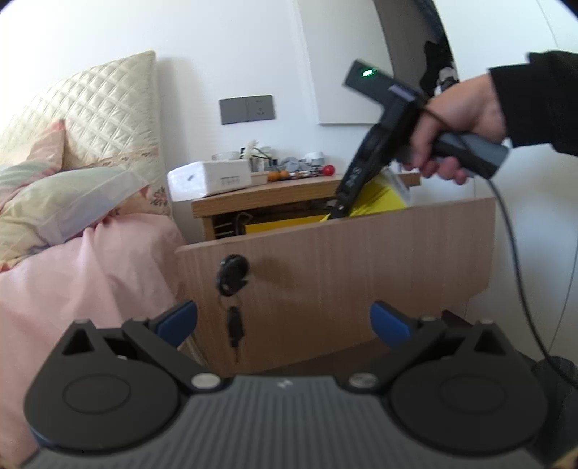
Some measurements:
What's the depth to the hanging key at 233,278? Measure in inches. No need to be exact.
8 inches
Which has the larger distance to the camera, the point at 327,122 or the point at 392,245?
the point at 327,122
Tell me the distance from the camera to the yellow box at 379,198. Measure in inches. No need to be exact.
11 inches
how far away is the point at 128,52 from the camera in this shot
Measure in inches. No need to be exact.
24 inches
